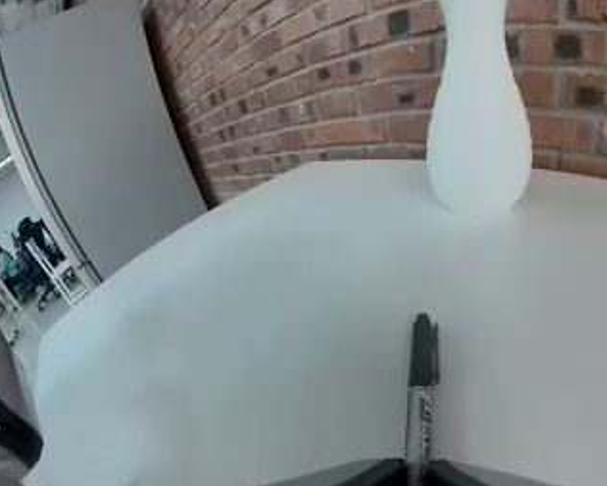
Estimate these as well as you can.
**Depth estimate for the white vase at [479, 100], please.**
216mm

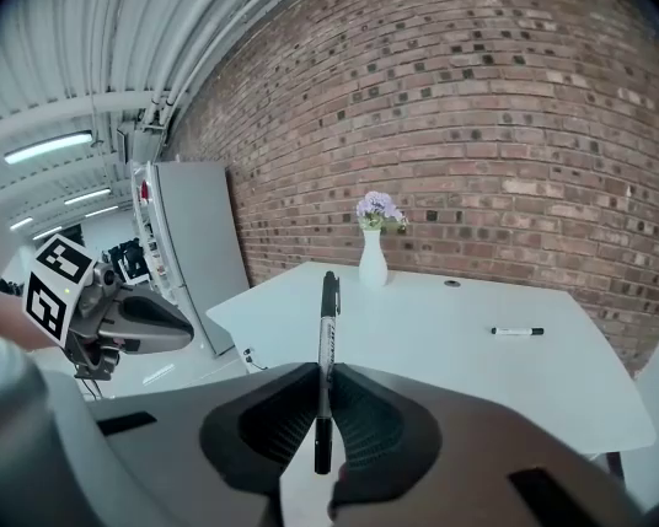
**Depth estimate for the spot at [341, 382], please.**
93mm

